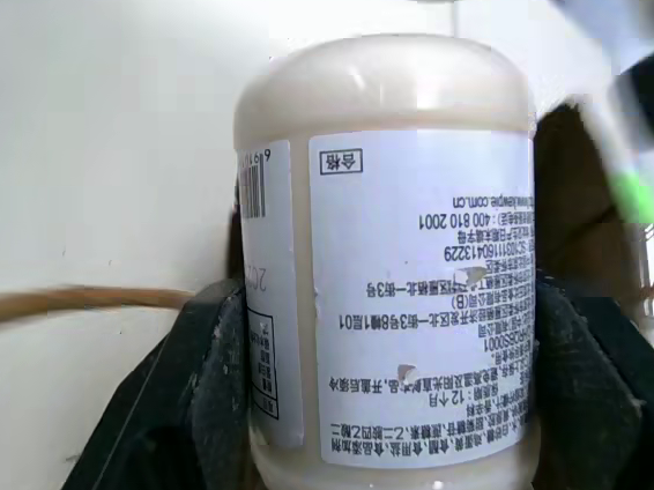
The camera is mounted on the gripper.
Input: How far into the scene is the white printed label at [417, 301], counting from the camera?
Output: approximately 0.066 m
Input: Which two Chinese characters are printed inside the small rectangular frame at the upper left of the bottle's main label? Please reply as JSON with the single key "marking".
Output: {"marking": "合格"}
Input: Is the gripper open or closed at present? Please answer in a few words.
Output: Closed around the bottle.
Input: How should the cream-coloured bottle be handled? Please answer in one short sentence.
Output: Hold it firmly by its sides without squeezing hard, and turn it gently.
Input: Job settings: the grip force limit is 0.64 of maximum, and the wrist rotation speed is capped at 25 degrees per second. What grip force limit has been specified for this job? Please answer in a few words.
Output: 0.64 of maximum.
